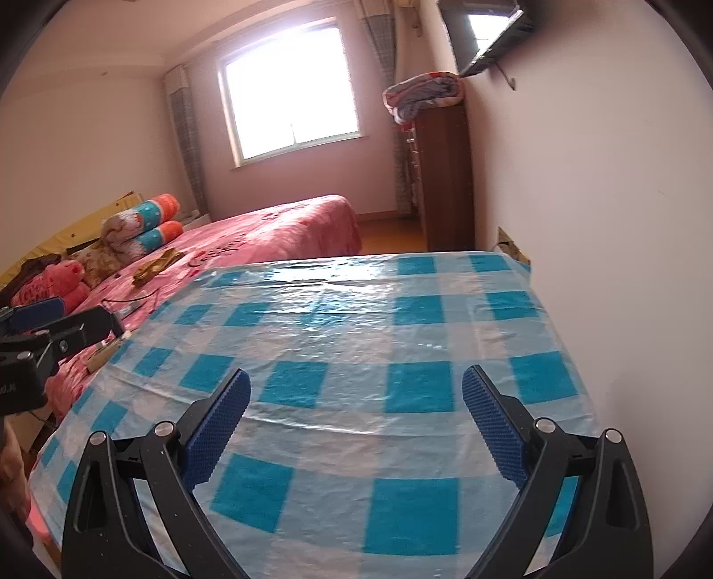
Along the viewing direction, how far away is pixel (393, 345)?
Around 0.267 m
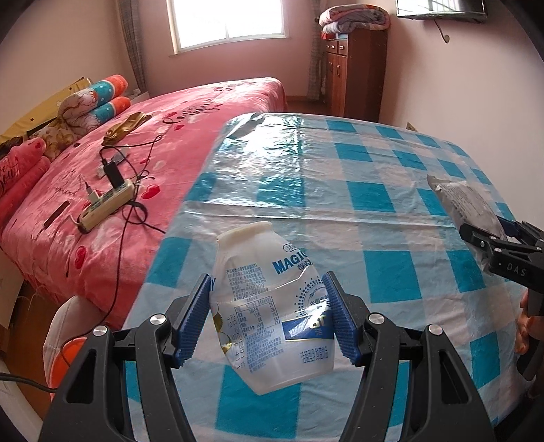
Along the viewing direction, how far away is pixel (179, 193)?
Around 0.430 m
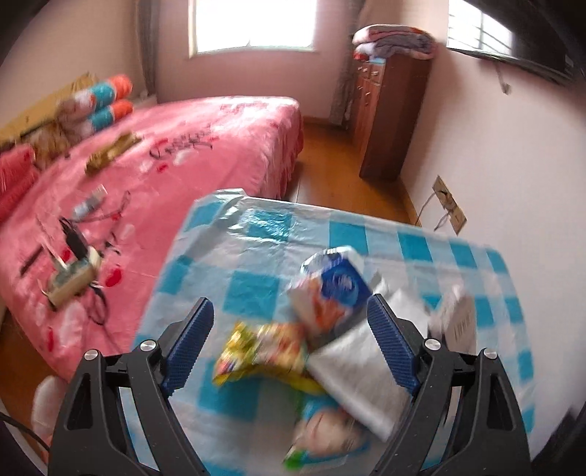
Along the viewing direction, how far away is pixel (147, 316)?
Around 0.204 m
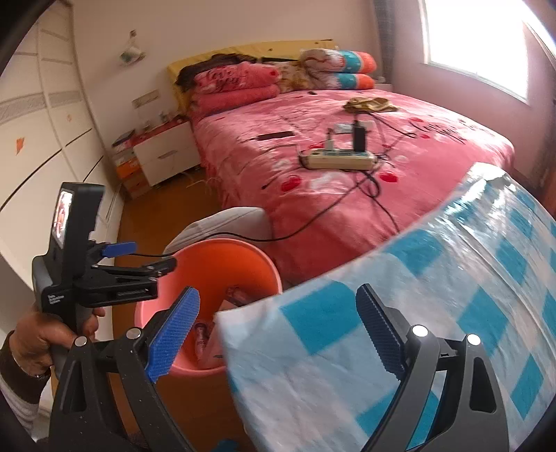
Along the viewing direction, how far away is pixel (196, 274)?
Around 0.361 m
